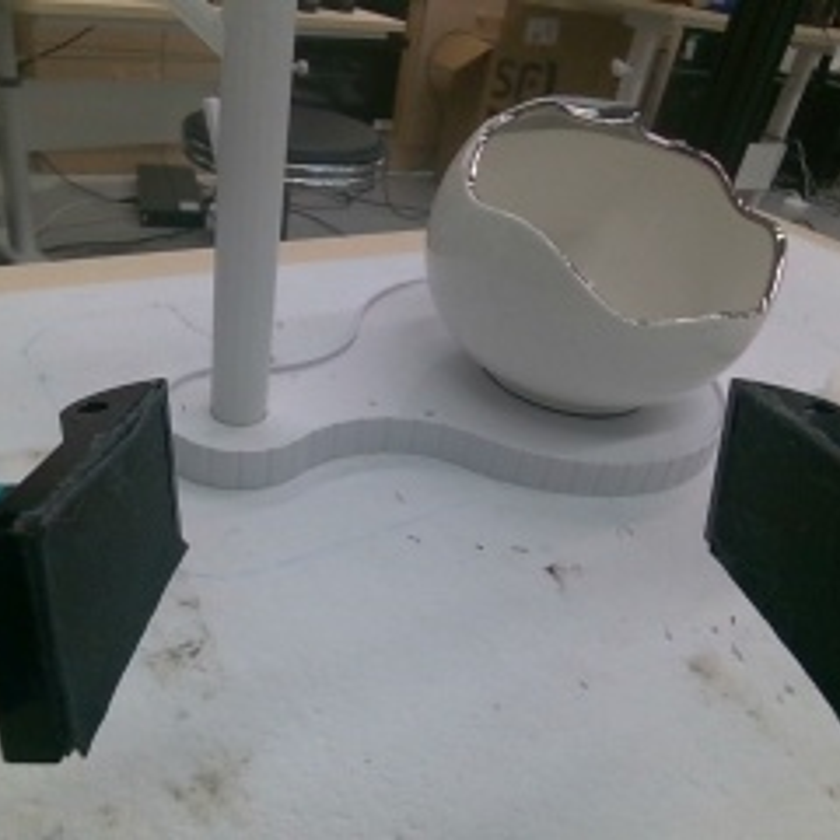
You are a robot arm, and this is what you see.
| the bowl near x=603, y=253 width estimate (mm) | 124 |
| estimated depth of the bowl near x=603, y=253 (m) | 0.35 |
